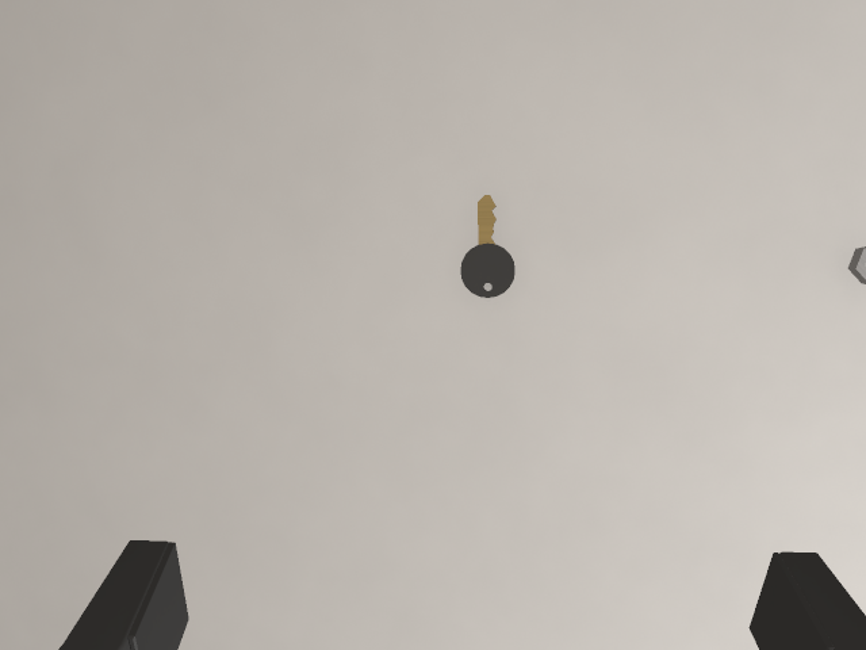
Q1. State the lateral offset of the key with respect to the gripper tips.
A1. Should be 2.0 centimeters right.

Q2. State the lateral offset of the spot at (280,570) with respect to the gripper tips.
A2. Should be 8.5 centimeters left.

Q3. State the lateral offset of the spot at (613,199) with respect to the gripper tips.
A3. Should be 7.8 centimeters right.

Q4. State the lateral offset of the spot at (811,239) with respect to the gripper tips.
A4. Should be 16.4 centimeters right.

